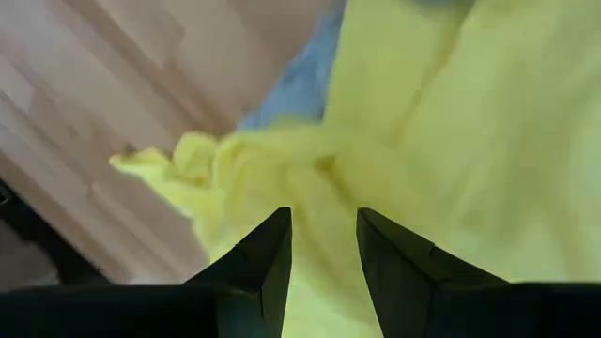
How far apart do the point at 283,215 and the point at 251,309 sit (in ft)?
0.157

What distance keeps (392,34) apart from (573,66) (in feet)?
0.289

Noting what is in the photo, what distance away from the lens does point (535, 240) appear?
160 millimetres

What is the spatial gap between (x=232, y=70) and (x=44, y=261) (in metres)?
0.397

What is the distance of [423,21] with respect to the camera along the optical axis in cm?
16.0

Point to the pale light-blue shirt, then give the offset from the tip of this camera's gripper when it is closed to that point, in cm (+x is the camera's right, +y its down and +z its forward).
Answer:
(300, 84), offset (-0.9, -6.9, 7.1)

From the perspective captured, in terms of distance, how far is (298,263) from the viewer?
15.8 centimetres

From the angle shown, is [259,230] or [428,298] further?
[259,230]

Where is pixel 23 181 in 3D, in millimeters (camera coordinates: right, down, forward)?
(-364, 16, 398)

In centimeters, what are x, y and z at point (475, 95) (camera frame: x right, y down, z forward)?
(9.4, -3.9, 16.0)

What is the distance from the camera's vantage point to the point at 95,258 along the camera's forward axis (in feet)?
1.417

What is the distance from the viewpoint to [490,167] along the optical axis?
163mm

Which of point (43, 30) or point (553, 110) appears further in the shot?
point (43, 30)

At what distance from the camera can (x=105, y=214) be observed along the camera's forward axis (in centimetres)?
37.9

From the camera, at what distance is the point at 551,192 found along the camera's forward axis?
6.15 inches

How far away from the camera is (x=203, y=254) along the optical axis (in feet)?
1.173

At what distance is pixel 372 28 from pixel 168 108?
0.648ft

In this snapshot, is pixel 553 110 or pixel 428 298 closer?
pixel 428 298
